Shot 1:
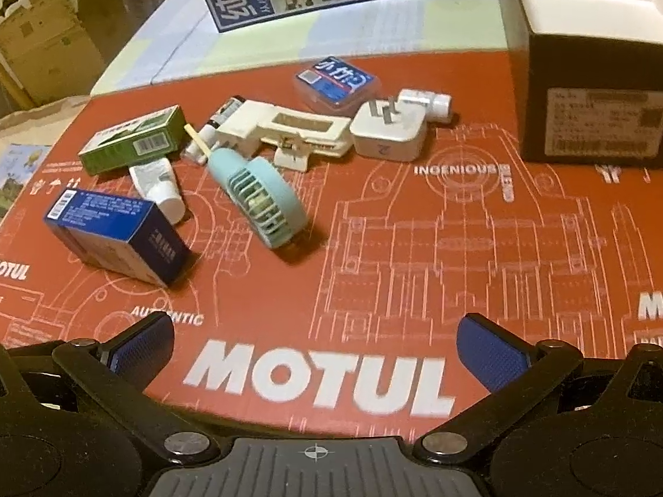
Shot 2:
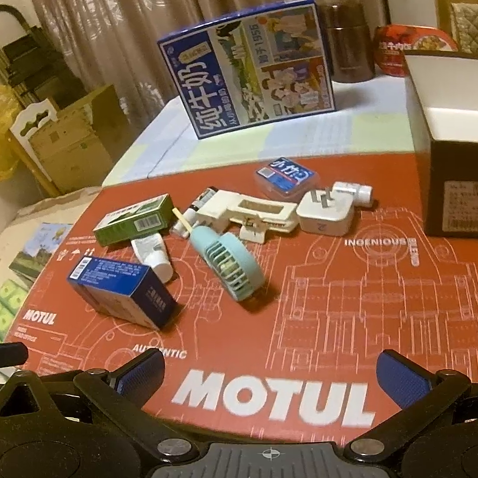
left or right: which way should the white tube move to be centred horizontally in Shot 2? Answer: right
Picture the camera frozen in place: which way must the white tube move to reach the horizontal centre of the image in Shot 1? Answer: right
